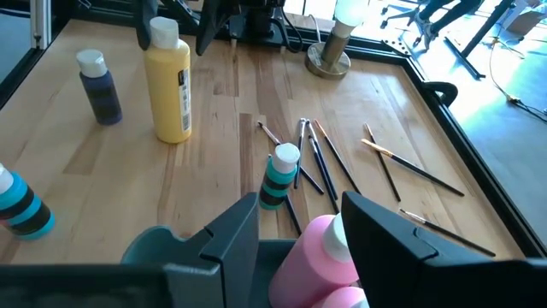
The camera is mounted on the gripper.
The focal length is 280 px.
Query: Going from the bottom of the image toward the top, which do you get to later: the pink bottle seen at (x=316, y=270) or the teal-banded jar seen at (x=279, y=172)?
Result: The teal-banded jar.
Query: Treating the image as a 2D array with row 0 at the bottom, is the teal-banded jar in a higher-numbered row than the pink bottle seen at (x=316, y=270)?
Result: Yes.
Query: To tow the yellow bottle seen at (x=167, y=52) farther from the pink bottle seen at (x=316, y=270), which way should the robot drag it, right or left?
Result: Left.
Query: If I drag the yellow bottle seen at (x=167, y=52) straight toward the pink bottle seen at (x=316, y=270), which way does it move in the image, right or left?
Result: Right.
